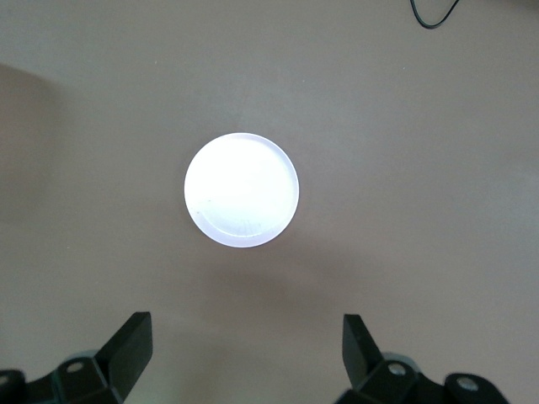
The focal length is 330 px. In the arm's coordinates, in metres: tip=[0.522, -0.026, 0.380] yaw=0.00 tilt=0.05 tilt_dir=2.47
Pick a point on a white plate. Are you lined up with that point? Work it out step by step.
White plate: at (242, 185)
Where the gripper would land: (271, 219)
Error right in the picture ~ -0.048 m
Error up in the picture ~ 0.058 m
Picture right, in the arm's axes = (cos(yaw), sin(yaw)) = (cos(0.00), sin(0.00)) = (1.000, 0.000)
Picture up, in the arm's axes = (-sin(yaw), cos(yaw)) = (0.000, 1.000)
Move = error right * picture right + error up * picture up = -0.048 * (1.000, 0.000) + 0.058 * (0.000, 1.000) = (-0.048, 0.058) m
Goal = tip + move = (0.522, -0.026) + (-0.048, 0.058) = (0.474, 0.032) m
Length of the move = sqrt((-0.048)**2 + 0.058**2) = 0.075 m
Lined up (within 0.02 m)? 0.075 >= 0.02, so no
